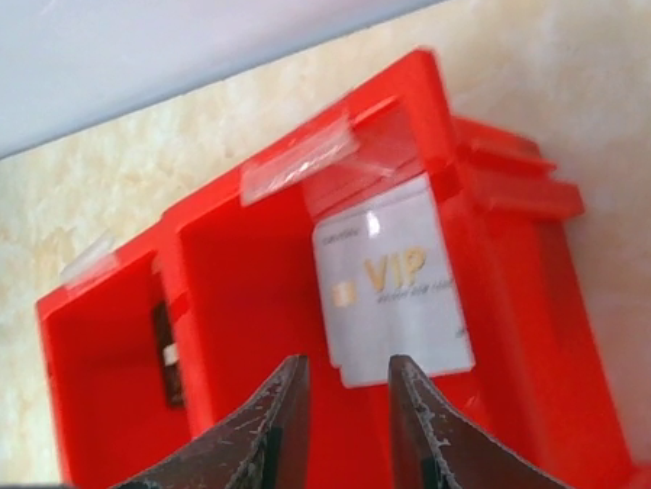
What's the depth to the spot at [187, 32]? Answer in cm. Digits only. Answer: 30.0
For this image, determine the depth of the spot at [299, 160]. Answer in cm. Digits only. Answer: 17.6
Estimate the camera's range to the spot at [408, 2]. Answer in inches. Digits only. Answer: 10.1
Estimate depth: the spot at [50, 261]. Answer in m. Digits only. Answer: 0.492
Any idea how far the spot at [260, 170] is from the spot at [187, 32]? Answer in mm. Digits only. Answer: 141
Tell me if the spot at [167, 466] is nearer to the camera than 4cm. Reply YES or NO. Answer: NO
